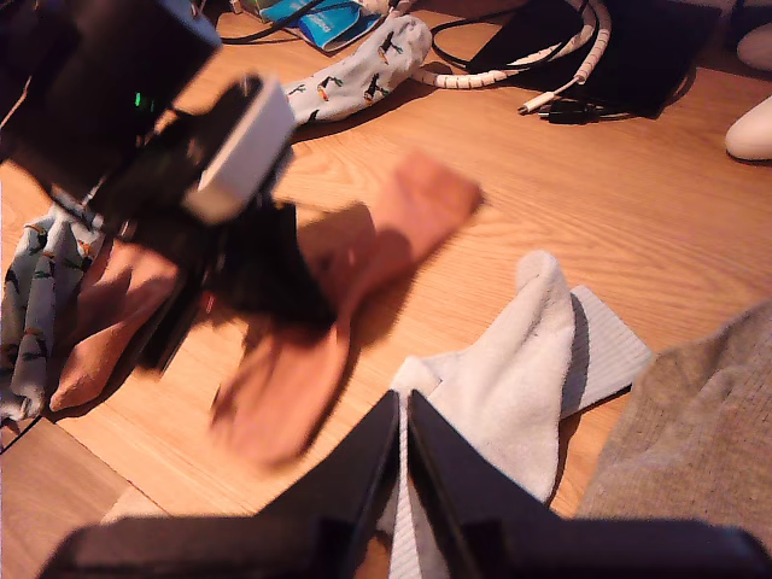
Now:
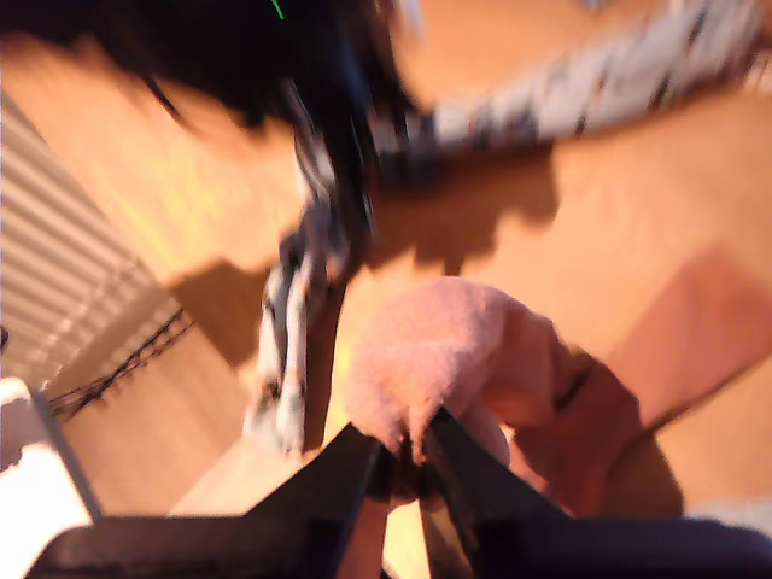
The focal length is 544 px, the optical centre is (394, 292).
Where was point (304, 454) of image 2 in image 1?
[54, 426]
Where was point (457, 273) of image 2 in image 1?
hidden
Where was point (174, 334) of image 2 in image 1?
out of view
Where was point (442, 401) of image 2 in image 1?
moved
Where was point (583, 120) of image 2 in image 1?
[314, 112]
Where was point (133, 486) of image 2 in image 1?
out of view
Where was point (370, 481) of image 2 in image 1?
on the gripper
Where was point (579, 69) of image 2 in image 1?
[310, 80]
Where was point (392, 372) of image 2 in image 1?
moved
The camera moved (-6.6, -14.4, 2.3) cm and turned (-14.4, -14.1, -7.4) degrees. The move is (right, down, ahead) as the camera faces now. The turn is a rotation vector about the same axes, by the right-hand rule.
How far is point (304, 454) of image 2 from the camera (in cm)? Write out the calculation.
Match in image 1: (54, 426)
Lens distortion: small
Without the rotation = (54, 426) rotated by (14.4, 14.1, 7.4) degrees = (219, 249)
Shift in y = 249 − 454 = -205 px
Pixels from centre = 249 − 292 = -43 px
Depth = (focal length × move down − pixels from centre × move ahead) ÷ shift = (544 × (-14.4) − (-43) × 2.3) ÷ (-205) = (-7833.6 − (-98.9)) ÷ (-205) = -7734.7 ÷ (-205) = 37.7 cm
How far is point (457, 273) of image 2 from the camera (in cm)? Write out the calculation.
Match in image 1: hidden, so can't triangulate
Depth ≈ 40.4 cm
